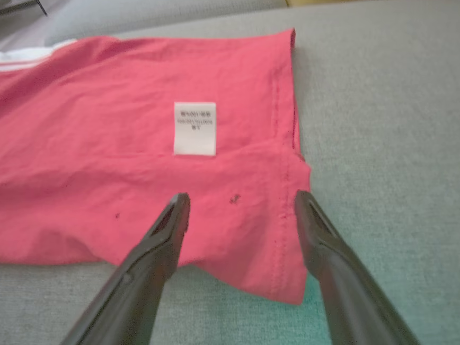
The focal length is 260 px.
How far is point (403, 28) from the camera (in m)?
0.278
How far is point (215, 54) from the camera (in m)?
0.264
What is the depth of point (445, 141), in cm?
17.6
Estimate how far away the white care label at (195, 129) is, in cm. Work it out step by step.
Physical size ≈ 3.3 cm
Edge pixels: (195, 102), (195, 154)
Size in the image = 154 - 102 = 52 px
Depth = focal length · physical size / size in the image = 260 · 3.3 / 52 = 16.5 cm
